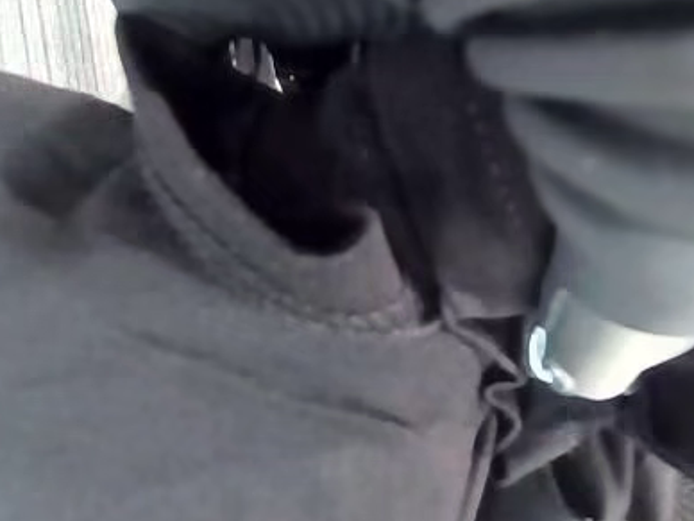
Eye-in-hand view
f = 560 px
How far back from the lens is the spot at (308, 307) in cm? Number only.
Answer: 8.7
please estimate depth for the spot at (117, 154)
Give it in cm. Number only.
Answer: 10.0
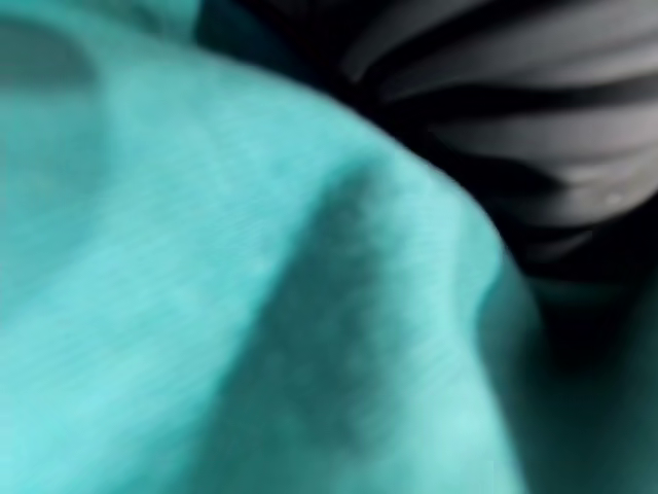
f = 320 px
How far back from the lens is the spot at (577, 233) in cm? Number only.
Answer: 6.9
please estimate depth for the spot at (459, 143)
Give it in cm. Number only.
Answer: 6.5
